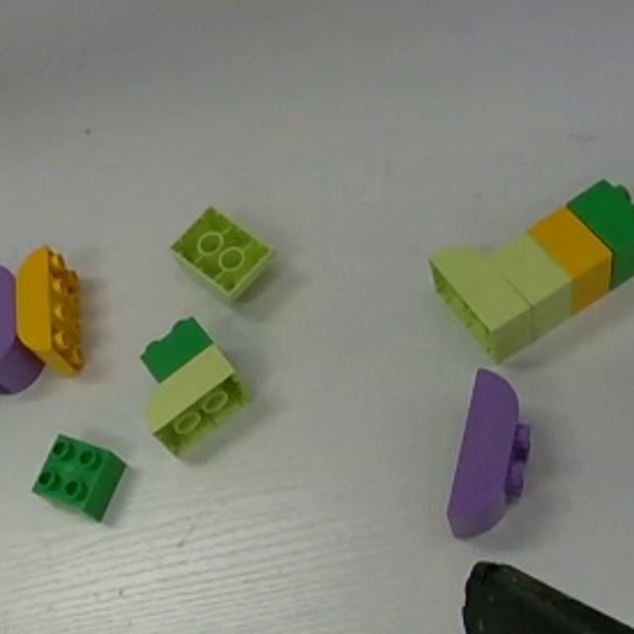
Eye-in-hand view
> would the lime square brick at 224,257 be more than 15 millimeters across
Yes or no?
yes
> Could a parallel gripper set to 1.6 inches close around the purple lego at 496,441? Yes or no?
yes
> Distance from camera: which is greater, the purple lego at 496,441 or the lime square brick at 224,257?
Between the purple lego at 496,441 and the lime square brick at 224,257, the more distant from the lens is the lime square brick.
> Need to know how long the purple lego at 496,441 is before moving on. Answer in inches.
Taking its longest dimension, the purple lego at 496,441 measures about 2.3 inches.
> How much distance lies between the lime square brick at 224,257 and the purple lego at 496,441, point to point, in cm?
The vector from the lime square brick at 224,257 to the purple lego at 496,441 has a length of 16.2 centimeters.
